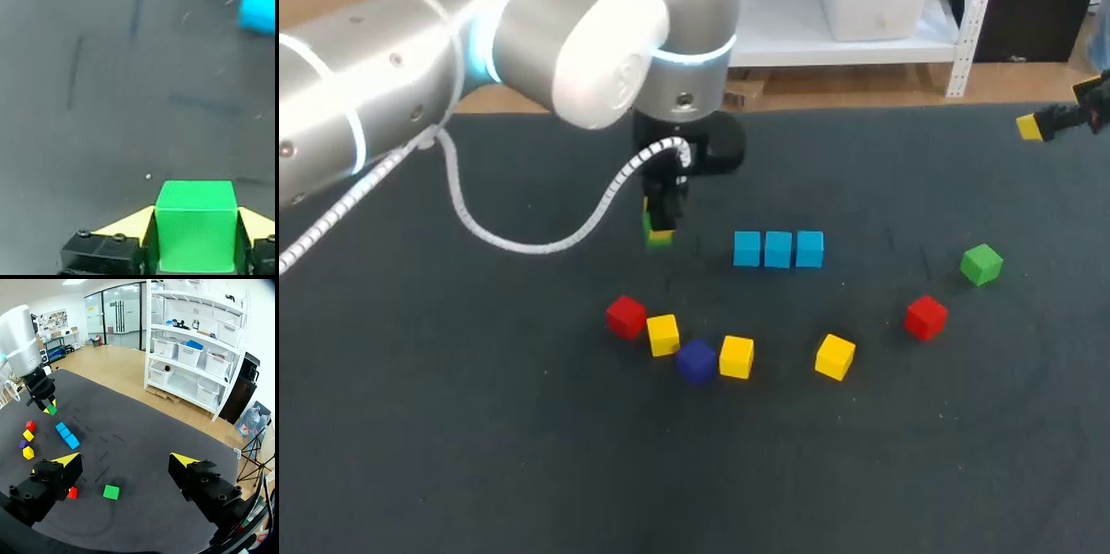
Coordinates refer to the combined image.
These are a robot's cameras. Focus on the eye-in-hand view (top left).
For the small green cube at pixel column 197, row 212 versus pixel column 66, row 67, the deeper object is pixel column 66, row 67.
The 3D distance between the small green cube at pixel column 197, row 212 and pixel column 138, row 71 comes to 8 cm.
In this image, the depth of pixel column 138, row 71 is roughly 14 cm.
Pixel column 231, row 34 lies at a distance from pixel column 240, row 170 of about 7 cm.
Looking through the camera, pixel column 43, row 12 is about 16 cm away.
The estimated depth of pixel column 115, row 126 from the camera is 16 cm.
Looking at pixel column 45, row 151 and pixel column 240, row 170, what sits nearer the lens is pixel column 240, row 170.
